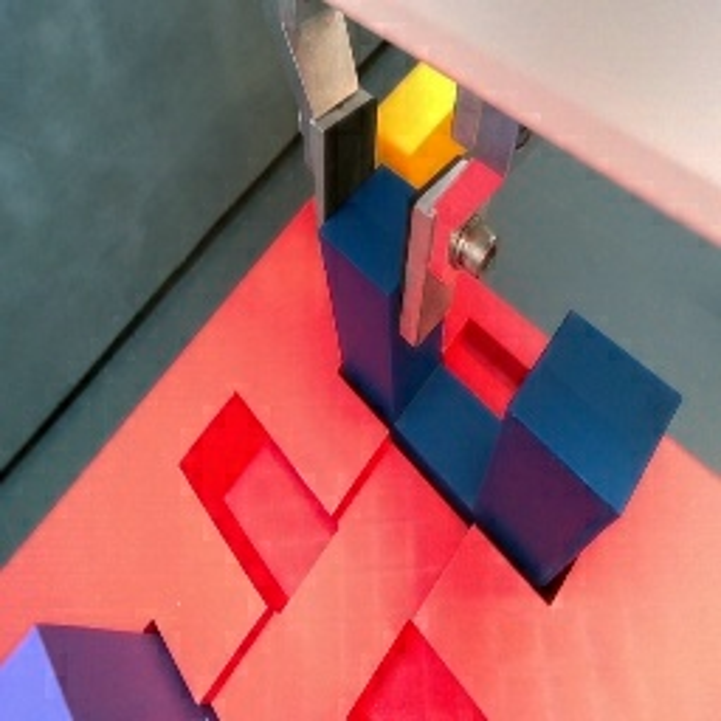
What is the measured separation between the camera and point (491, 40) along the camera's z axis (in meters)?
0.065

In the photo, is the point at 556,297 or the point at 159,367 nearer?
the point at 556,297

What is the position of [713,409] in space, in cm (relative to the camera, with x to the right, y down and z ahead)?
(17.2, 1.7, 20.8)

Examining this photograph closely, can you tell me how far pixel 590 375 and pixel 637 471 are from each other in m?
0.021

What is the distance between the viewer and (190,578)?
171 millimetres

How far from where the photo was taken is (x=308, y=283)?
0.209m

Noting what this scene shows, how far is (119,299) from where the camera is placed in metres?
0.279

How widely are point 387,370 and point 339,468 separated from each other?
3.8 centimetres

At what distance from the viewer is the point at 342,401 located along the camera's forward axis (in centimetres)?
18.5

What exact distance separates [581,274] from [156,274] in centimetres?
25.9

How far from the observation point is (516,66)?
0.205ft

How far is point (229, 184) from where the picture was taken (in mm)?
299

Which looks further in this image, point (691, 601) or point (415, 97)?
point (415, 97)

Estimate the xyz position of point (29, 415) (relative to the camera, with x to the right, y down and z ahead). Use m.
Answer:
(-0.196, 0.024, 0.265)

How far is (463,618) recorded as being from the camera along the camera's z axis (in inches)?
5.88

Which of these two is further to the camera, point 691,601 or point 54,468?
point 54,468

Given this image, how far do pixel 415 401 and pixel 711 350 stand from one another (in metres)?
0.156

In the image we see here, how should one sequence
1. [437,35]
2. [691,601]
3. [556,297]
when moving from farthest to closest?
[556,297]
[691,601]
[437,35]

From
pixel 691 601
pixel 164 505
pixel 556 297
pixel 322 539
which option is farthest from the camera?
pixel 556 297

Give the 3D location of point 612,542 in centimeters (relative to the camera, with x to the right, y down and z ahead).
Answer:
(8.9, 4.6, 14.9)

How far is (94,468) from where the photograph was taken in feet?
0.639

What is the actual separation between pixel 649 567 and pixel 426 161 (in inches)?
7.55

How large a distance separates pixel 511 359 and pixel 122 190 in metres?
0.241
